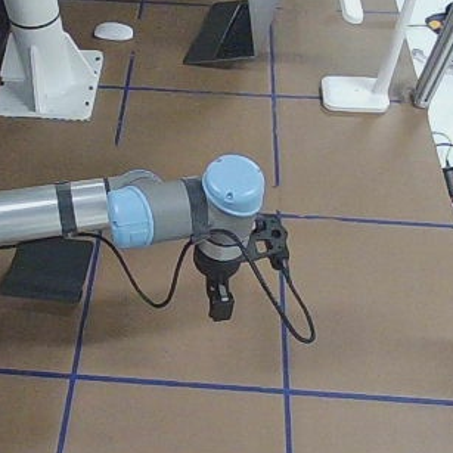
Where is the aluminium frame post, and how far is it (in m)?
(441, 59), 1.317 m
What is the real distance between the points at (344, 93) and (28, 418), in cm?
109.4
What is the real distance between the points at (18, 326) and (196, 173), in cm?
53.8
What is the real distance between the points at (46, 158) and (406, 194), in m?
0.864
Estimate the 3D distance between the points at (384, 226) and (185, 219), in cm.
72.5
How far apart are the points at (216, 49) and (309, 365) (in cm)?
91.6
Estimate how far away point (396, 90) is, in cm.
146.4
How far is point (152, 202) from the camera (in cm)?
65.2
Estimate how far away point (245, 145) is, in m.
1.361
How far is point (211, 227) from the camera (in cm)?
67.7
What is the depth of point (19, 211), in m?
0.747
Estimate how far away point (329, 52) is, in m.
1.575
